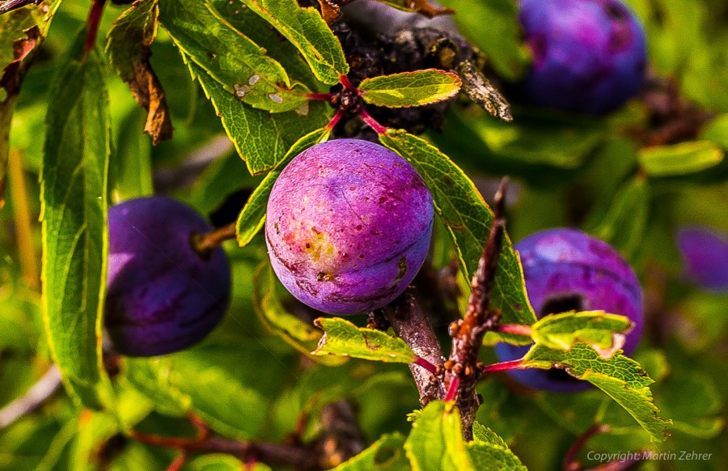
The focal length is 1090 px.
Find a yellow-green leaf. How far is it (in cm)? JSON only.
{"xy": [410, 88], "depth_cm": 9.5}
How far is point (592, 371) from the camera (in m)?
0.090
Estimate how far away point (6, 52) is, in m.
0.099
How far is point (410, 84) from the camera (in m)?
0.095
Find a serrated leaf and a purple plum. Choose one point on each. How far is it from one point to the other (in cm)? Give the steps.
Serrated leaf: pixel (76, 224), depth ~ 10.6 cm
Purple plum: pixel (348, 225), depth ~ 8.9 cm
Gap across the image ~ 2.7 cm
Depth gap = 10.6 - 8.9 = 1.7 cm
Straight-line distance = sqrt(gap across the image**2 + depth gap**2) = sqrt(2.7**2 + 1.7**2) = 3.2 cm
